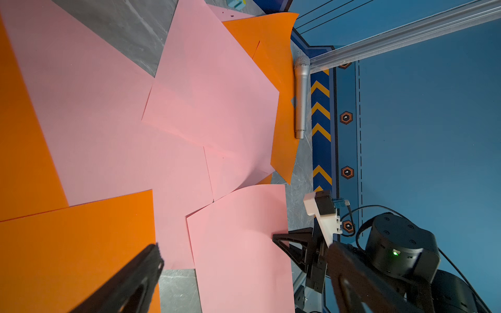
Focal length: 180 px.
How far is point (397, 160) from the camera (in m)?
0.581
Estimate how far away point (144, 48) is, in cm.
21.5
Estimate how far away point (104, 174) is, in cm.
18.4
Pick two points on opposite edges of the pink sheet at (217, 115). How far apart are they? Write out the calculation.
Physical size ≈ 30.4 cm
Endpoints: (163, 49), (267, 175)
Size in the image = √((267 − 163)² + (175 − 49)²) = 163 px
